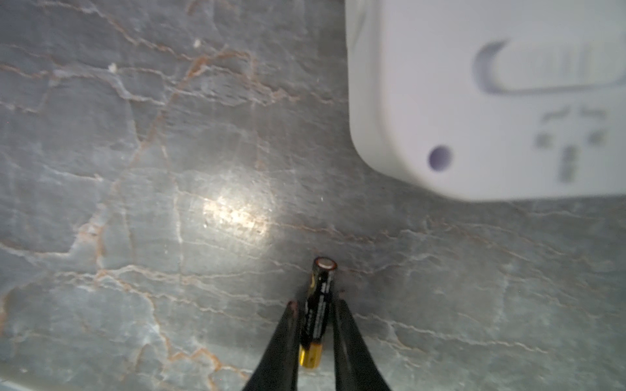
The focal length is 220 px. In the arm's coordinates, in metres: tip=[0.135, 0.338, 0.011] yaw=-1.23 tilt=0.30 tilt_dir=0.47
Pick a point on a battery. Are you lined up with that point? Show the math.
Battery: at (318, 313)
Spot straight below the gripper: (315, 315)
Error right in the picture ~ 0.000 m
Error up in the picture ~ 0.004 m
Picture right, in the arm's axes = (cos(yaw), sin(yaw)) = (cos(-1.23), sin(-1.23)) = (0.334, -0.942)
Picture up, in the arm's axes = (-sin(yaw), cos(yaw)) = (0.942, 0.334)
Move = error right * picture right + error up * picture up = 0.000 * (0.334, -0.942) + 0.004 * (0.942, 0.334) = (0.004, 0.001) m
Goal = tip + move = (0.135, 0.338) + (0.004, 0.001) = (0.139, 0.339) m
Length of the move = sqrt(0.004**2 + 0.001**2) = 0.004 m
Lined up (within 0.02 m)? 0.004 < 0.02, so yes
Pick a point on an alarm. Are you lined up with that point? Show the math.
Alarm: at (491, 111)
Spot straight below the gripper: (315, 315)
Error right in the picture ~ 0.031 m
Error up in the picture ~ 0.072 m
Picture right, in the arm's axes = (cos(yaw), sin(yaw)) = (cos(-1.23), sin(-1.23)) = (0.334, -0.942)
Picture up, in the arm's axes = (-sin(yaw), cos(yaw)) = (0.942, 0.334)
Move = error right * picture right + error up * picture up = 0.031 * (0.334, -0.942) + 0.072 * (0.942, 0.334) = (0.078, -0.005) m
Goal = tip + move = (0.135, 0.338) + (0.078, -0.005) = (0.213, 0.333) m
Length of the move = sqrt(0.078**2 + (-0.005)**2) = 0.078 m
Lined up (within 0.02 m)? 0.078 >= 0.02, so no
